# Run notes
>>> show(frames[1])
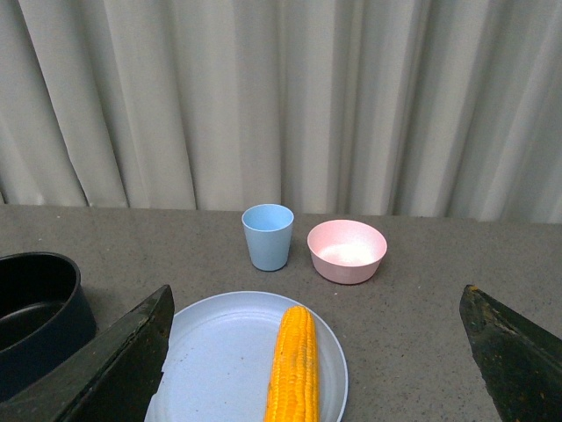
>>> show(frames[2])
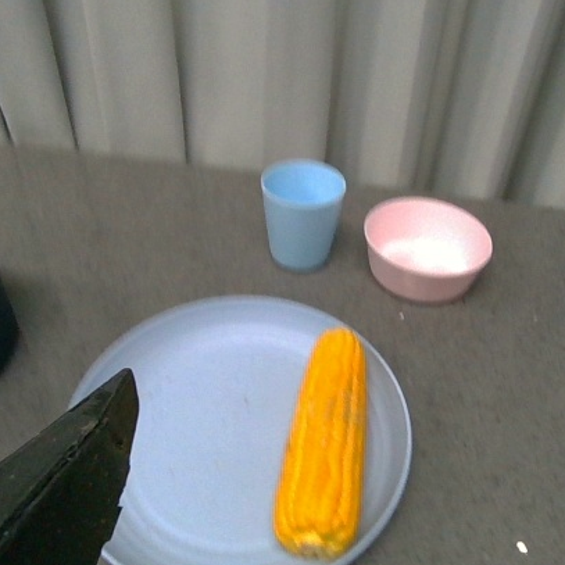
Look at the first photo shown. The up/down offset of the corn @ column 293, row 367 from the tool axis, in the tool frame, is 9.0 inches down.
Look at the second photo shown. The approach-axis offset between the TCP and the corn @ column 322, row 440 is 6.1 inches.
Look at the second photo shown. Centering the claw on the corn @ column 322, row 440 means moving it 0.0 inches to the left and 7.5 inches down.
